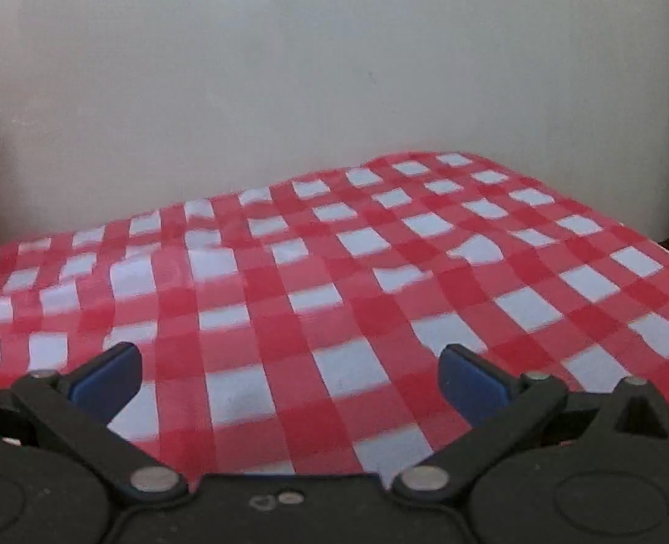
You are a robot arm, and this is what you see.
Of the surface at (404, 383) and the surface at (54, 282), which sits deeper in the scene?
the surface at (54, 282)
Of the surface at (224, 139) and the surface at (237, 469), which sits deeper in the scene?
the surface at (224, 139)
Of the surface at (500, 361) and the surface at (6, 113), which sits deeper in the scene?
the surface at (6, 113)
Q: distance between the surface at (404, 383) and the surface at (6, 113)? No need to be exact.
~432 mm
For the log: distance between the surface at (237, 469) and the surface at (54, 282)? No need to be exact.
~237 mm
